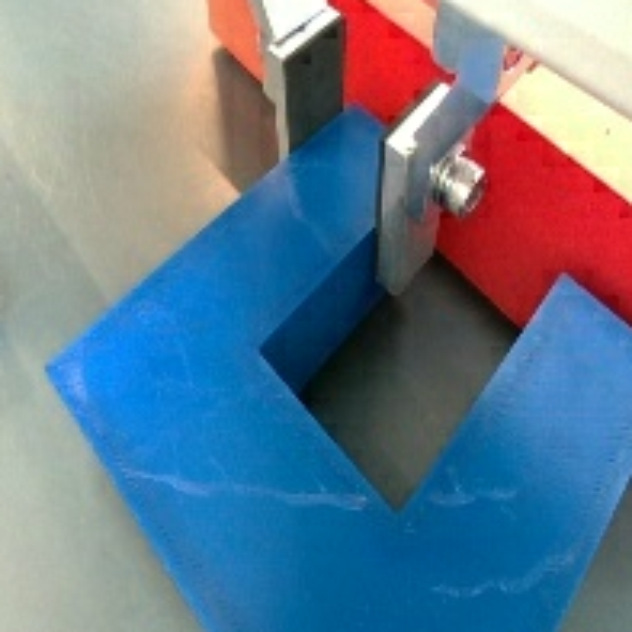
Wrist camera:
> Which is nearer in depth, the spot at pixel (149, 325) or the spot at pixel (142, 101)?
The spot at pixel (149, 325), by the look of it.
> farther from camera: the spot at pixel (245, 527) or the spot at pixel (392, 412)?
It's the spot at pixel (392, 412).
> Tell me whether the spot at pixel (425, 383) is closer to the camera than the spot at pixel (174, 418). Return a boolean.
False
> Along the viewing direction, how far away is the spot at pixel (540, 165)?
The spot at pixel (540, 165) sits about 12.7 centimeters away.
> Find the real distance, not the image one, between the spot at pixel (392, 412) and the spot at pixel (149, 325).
Estimated: 7.2 centimeters.
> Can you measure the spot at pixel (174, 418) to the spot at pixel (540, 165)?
Close to 10.1 centimeters.
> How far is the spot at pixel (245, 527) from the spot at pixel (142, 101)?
They're about 15.8 centimeters apart.
